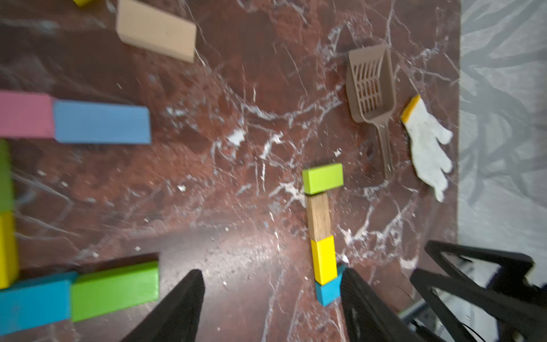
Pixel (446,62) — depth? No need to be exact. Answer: Looks like 43 centimetres.
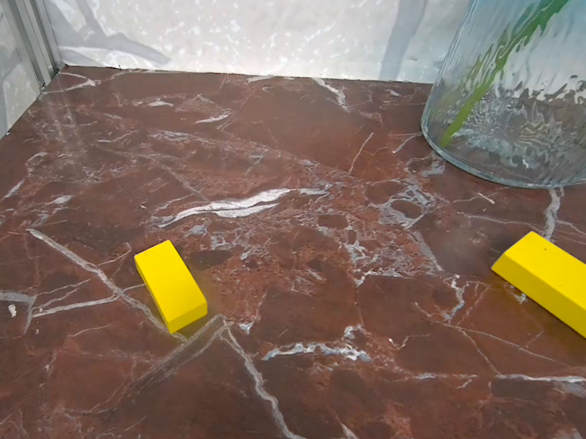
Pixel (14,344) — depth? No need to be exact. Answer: Looks like 16 centimetres.
